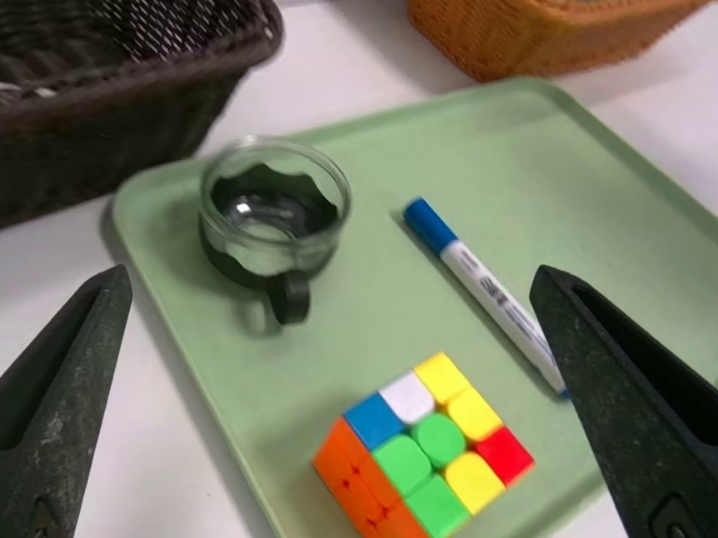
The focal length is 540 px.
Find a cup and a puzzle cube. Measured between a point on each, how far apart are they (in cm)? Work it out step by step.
Cup: pixel (274, 213), depth ≈ 30.9 cm
Puzzle cube: pixel (418, 459), depth ≈ 19.4 cm
Gap in the image plane ≈ 11.9 cm
Depth gap = 30.9 - 19.4 = 11.5 cm
Straight-line distance = √(gap in the image plane² + depth gap²) = √(11.9² + 11.5²) = 16.5 cm
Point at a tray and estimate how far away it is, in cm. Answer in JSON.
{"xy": [548, 194], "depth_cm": 37.6}
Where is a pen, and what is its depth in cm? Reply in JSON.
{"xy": [504, 309], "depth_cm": 29.4}
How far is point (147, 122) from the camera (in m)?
0.265
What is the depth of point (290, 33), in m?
0.446
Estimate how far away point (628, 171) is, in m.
0.406
